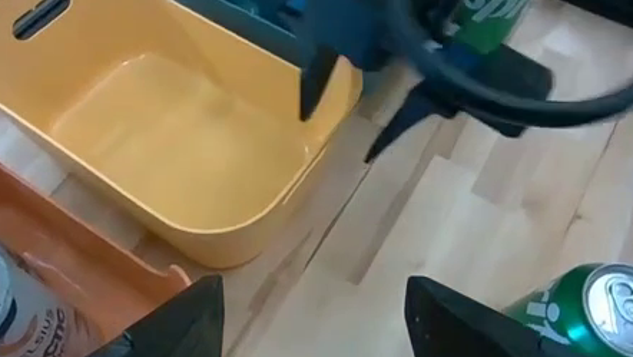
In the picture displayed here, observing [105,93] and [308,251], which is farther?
[105,93]

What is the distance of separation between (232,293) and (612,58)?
480 mm

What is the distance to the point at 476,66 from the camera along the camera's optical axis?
0.250 metres

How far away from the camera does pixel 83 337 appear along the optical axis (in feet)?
0.986

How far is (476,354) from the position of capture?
0.077 metres

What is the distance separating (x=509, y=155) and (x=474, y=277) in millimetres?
134

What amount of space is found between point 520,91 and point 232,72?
0.879 ft

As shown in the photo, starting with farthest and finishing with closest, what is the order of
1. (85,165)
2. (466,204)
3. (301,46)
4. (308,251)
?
(466,204), (308,251), (301,46), (85,165)

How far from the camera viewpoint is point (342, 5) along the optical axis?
0.221 meters

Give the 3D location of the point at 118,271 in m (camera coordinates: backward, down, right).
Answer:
(-0.336, 0.071, -0.151)

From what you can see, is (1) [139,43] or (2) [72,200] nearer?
(2) [72,200]

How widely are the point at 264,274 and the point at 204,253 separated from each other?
0.072m

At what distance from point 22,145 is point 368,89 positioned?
338mm

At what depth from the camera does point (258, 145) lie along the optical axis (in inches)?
17.05

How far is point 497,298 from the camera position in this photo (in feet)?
1.271

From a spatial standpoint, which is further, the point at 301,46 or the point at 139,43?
the point at 139,43

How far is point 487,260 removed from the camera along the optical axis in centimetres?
40.4

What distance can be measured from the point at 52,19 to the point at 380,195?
0.322 metres

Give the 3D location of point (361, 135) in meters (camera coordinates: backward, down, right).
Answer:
(-0.456, -0.040, 0.042)

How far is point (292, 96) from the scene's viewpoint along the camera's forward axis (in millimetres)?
411

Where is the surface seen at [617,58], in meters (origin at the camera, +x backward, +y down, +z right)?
(-0.543, -0.129, 0.326)

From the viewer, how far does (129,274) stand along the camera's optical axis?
1.063 ft

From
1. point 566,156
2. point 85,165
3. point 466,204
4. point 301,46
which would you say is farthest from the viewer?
point 566,156
